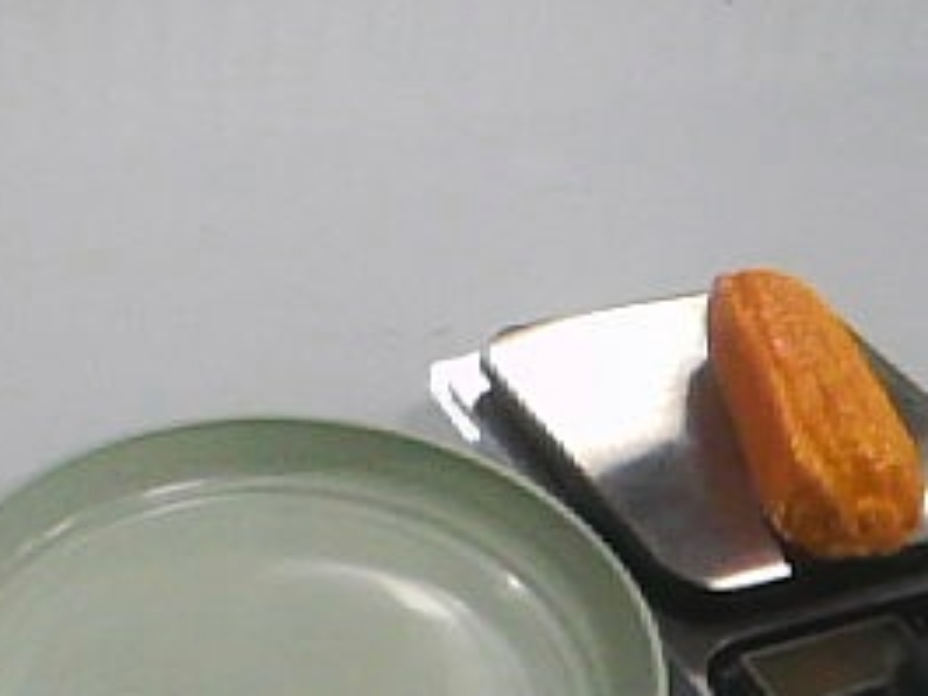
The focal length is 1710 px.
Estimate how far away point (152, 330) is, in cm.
62.3
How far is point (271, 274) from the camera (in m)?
0.667
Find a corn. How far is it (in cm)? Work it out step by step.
Location: (831, 459)
Edges: (739, 437), (881, 387)
Size in pixels = √((881 − 739)² + (437 − 387)²) = 151 px
Actual size ≈ 4.4 cm
Depth = focal length × actual size / size in pixels = 1710 × 4.4 / 151 = 49.8 cm
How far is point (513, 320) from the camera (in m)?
0.655
